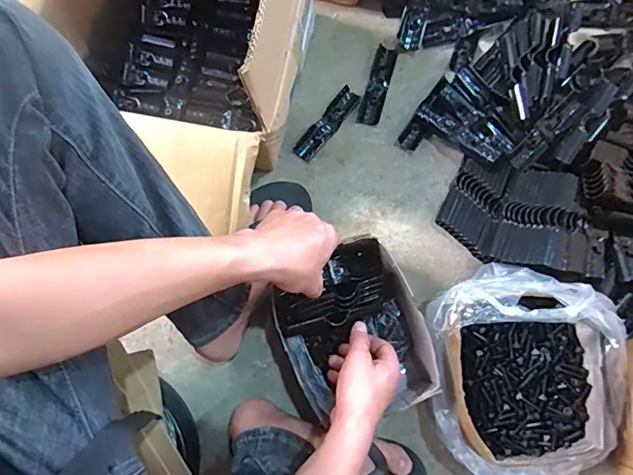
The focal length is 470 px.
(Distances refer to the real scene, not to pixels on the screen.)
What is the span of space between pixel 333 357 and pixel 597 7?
66.8 centimetres

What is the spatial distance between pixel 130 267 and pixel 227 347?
0.269 metres

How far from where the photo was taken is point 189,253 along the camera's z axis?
38.0 cm

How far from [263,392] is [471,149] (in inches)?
17.27

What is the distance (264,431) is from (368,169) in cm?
38.7

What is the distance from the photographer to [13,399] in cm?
35.6

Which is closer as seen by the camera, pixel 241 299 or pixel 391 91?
pixel 241 299

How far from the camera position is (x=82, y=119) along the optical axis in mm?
356

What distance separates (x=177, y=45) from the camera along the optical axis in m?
0.701

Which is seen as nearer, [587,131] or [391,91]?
[587,131]

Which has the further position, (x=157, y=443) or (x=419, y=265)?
(x=419, y=265)

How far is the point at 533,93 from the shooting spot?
25.65 inches

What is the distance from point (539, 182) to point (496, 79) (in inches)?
6.92

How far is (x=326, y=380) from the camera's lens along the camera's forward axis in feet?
1.864

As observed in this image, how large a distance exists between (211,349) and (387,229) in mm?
292

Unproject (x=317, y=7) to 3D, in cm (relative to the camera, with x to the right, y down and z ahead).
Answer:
(0.2, -36.1, 73.9)

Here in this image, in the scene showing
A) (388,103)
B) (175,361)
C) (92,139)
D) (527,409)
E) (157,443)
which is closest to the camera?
(92,139)

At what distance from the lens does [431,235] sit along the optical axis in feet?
2.216

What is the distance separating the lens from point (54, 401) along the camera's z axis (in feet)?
1.212

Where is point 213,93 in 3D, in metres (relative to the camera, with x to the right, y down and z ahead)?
(-0.151, -0.210, 0.686)

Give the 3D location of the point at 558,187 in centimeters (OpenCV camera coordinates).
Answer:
(32.0, -6.6, 62.3)

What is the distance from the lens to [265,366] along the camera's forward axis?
0.642 metres

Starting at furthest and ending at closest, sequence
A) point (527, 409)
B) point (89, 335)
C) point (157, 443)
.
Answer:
point (527, 409)
point (157, 443)
point (89, 335)
